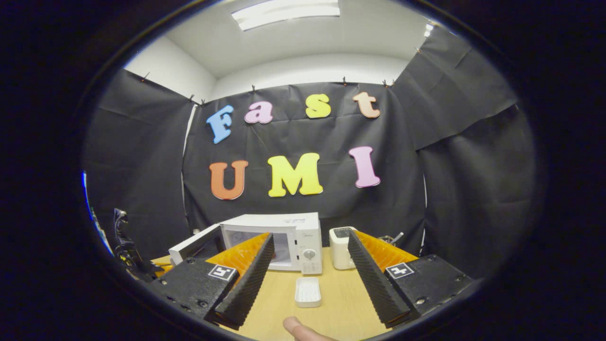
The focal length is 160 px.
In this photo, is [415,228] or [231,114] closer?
[415,228]

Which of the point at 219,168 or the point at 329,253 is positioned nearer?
the point at 329,253

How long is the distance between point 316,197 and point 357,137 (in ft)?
1.79

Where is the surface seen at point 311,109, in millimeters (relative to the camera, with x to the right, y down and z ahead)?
(56, -556, 1055)

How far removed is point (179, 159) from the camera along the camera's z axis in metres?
0.84

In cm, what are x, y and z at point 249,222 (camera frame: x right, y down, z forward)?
(-23.9, 24.3, 60.8)

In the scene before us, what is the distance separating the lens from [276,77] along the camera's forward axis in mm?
1396

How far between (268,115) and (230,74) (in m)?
1.40

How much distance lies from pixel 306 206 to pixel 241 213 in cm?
44.0

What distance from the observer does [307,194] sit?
3.130 feet

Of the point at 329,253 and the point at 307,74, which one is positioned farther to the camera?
the point at 307,74

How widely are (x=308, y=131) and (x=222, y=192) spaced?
0.76 metres

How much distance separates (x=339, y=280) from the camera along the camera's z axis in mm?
441

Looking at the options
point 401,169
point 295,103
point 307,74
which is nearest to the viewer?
point 401,169

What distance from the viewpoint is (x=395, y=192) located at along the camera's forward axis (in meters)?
0.88

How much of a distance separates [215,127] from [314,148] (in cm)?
78.5

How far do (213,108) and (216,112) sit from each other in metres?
0.06

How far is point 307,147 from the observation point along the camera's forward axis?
39.77 inches

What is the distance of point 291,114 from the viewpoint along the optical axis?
1062 millimetres

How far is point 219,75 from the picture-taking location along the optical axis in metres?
1.53

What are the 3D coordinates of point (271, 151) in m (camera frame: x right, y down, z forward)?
(-0.220, -0.172, 1.018)

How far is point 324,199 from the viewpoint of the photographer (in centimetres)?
93.9

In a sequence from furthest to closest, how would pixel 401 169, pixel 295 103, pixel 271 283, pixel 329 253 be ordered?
pixel 295 103, pixel 401 169, pixel 329 253, pixel 271 283
